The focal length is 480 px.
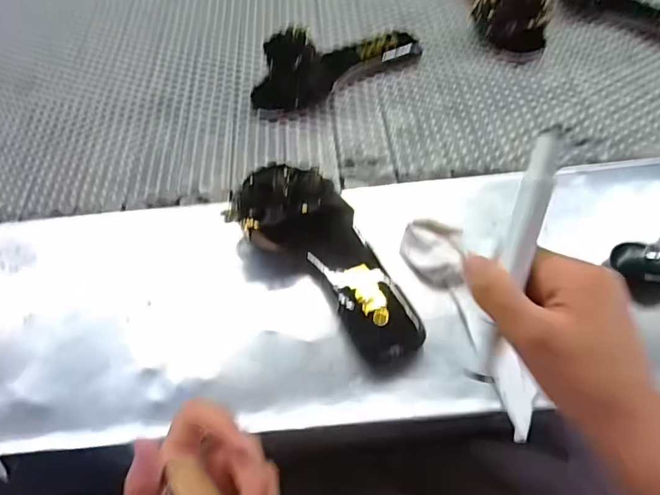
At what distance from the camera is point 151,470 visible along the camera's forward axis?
256 millimetres

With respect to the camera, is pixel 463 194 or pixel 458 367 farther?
pixel 463 194

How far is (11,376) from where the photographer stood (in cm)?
43.0

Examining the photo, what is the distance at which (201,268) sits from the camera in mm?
504

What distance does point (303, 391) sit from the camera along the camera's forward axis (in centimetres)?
41.3

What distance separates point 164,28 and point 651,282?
0.763 meters

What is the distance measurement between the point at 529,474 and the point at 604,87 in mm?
505

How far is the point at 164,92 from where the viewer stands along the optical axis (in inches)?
26.94

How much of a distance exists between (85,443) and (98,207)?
28.5cm

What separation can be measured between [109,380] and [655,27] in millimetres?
857

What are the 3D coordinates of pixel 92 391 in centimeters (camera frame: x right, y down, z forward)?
(-20.9, 12.7, 41.6)

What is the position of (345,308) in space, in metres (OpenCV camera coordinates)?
(0.013, 0.055, 0.433)

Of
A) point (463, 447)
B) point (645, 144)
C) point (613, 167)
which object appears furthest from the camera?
point (645, 144)

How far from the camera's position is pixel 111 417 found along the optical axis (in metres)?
0.406

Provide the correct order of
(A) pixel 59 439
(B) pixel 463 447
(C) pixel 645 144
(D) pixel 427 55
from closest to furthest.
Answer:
(A) pixel 59 439, (B) pixel 463 447, (C) pixel 645 144, (D) pixel 427 55

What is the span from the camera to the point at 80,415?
406 mm

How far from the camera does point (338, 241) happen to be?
19.23 inches

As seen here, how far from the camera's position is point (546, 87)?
0.651 meters

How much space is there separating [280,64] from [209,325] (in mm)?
343

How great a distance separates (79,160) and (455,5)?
61.1 centimetres

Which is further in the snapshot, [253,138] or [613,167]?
[253,138]

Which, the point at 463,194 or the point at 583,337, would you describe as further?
the point at 463,194

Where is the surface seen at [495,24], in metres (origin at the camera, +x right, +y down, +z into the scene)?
(0.231, -0.312, 0.678)
